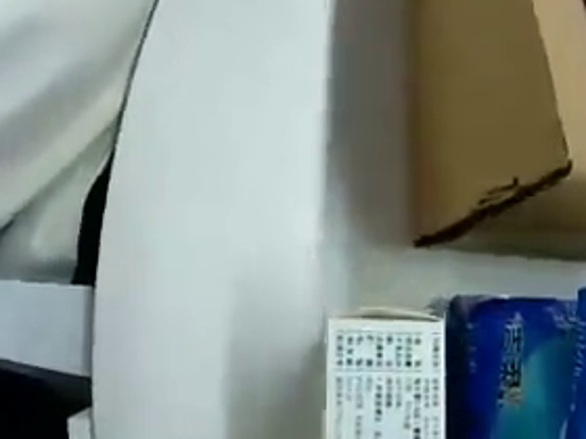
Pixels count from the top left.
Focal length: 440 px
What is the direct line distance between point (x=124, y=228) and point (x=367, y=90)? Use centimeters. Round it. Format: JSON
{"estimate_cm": 11}
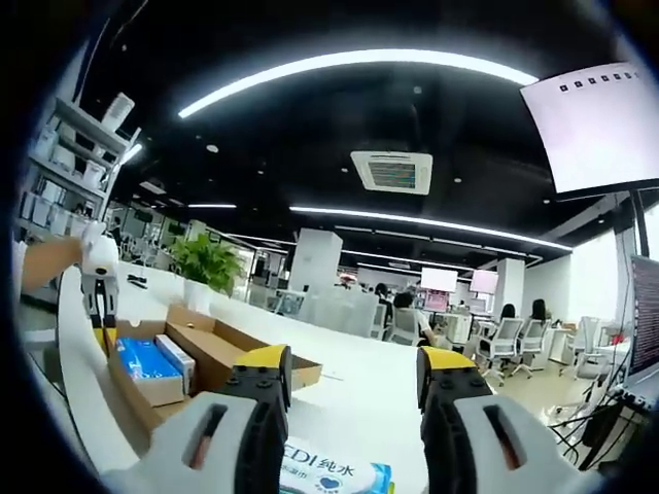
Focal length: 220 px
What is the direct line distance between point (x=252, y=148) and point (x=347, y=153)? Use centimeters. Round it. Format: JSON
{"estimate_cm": 139}
